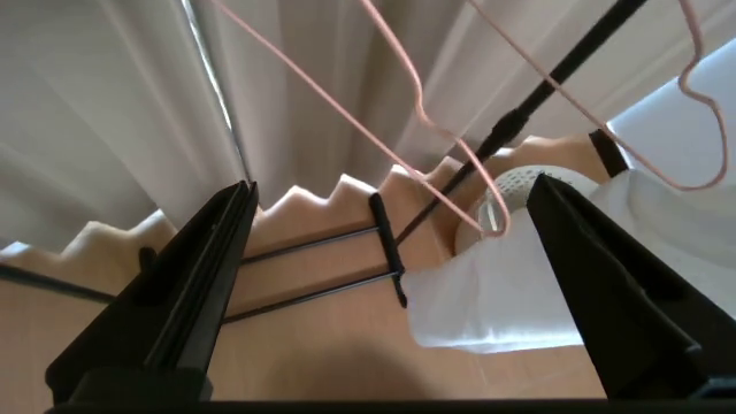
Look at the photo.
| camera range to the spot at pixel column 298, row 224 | 128.7 cm |
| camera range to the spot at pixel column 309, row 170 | 113.2 cm |
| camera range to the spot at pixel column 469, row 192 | 144.4 cm |
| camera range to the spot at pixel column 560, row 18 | 77.1 cm |
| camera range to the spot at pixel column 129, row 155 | 73.4 cm |
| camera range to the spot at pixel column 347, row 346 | 117.7 cm |
